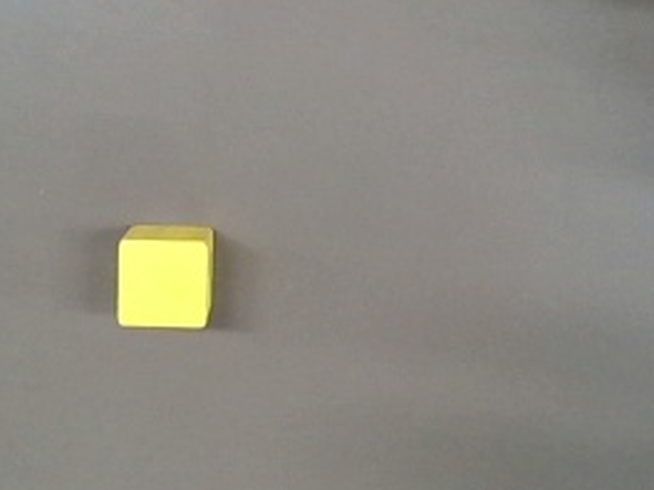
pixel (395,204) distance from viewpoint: 57.8 cm
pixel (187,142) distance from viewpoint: 56.5 cm
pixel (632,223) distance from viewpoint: 58.7 cm
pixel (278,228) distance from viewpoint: 57.8 cm
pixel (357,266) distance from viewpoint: 58.4 cm
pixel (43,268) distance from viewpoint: 57.6 cm
